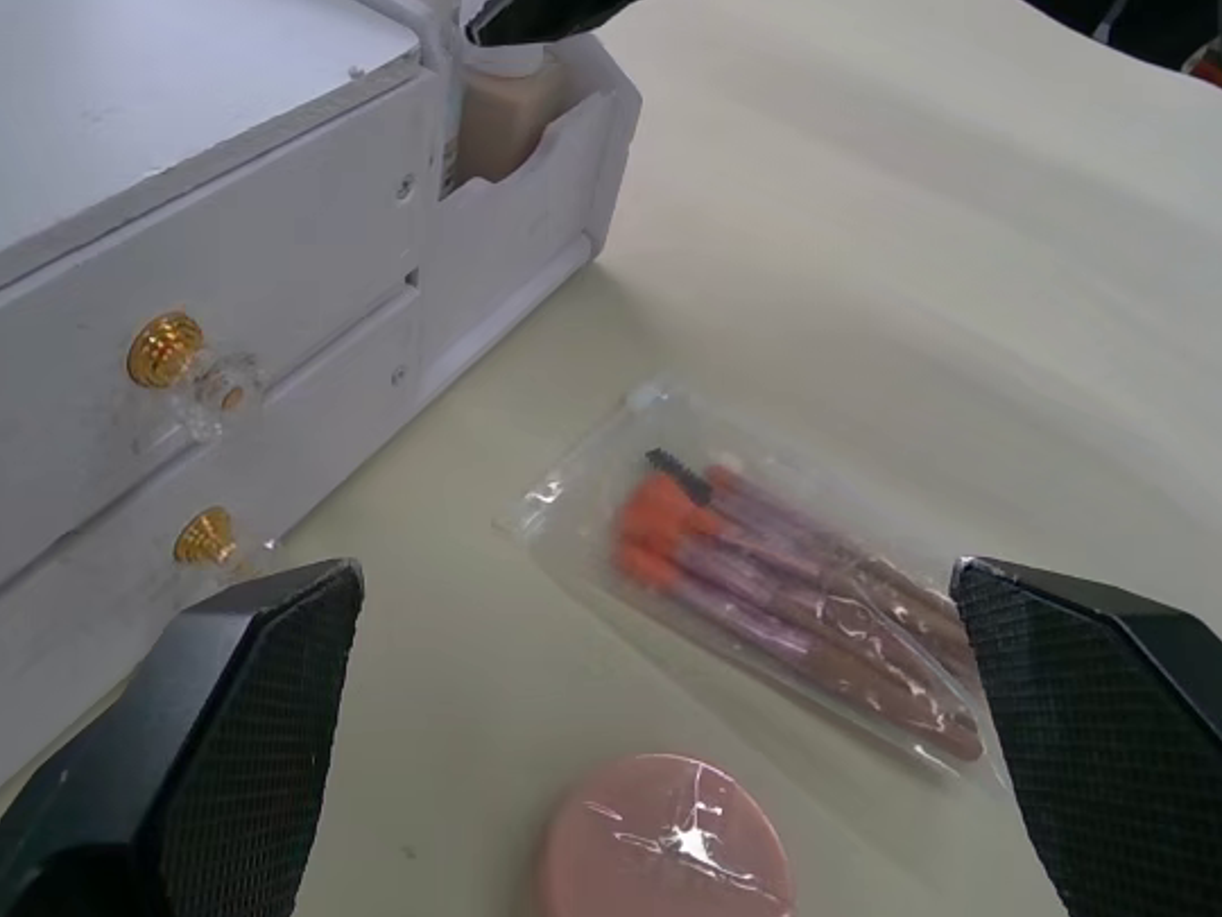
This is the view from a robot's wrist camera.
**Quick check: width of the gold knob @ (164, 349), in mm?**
13 millimeters

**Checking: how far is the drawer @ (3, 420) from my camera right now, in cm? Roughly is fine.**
12 centimeters

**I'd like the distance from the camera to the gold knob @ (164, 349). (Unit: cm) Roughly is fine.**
14 centimeters

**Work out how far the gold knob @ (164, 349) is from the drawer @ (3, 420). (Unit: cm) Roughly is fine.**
3 centimeters

